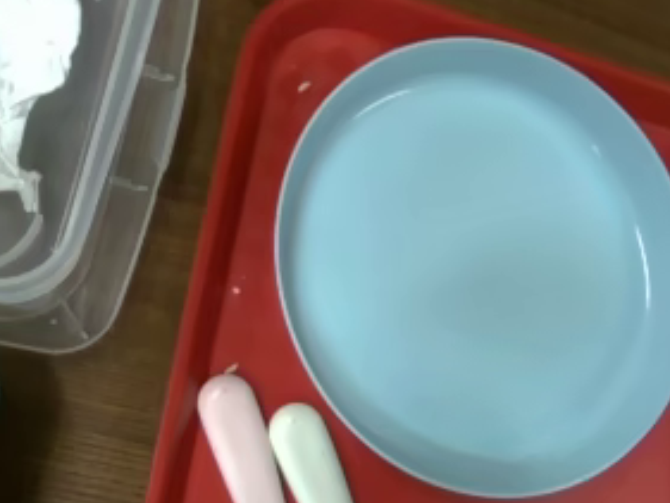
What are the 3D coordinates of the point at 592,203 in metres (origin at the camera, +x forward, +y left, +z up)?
(0.351, -0.113, 0.021)

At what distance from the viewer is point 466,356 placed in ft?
1.04

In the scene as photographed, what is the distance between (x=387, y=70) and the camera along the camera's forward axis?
0.32 meters

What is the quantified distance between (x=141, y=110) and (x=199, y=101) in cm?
2.6

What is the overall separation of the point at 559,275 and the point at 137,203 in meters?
0.18

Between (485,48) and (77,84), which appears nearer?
(77,84)

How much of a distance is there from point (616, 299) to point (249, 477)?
0.18 meters

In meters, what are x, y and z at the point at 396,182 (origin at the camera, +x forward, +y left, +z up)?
(0.325, -0.025, 0.028)

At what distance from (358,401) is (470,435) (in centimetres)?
5.0

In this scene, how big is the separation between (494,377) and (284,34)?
0.539 ft

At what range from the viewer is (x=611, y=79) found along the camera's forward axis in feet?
1.18

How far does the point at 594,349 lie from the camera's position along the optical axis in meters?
0.34

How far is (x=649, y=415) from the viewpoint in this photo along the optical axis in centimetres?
31.6

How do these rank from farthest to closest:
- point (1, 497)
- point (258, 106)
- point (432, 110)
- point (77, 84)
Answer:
point (432, 110) > point (258, 106) > point (77, 84) > point (1, 497)

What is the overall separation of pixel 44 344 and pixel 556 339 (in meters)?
0.21

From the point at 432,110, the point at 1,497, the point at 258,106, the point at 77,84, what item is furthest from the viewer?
the point at 432,110

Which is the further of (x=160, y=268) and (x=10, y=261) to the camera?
(x=160, y=268)

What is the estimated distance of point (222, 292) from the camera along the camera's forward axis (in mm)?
293

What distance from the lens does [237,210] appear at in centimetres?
30.0

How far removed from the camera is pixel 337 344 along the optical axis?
0.988ft

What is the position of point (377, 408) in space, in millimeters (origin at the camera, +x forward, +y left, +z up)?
(299, -16, -61)

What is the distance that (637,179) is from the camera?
348mm

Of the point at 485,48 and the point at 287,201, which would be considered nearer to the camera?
the point at 287,201
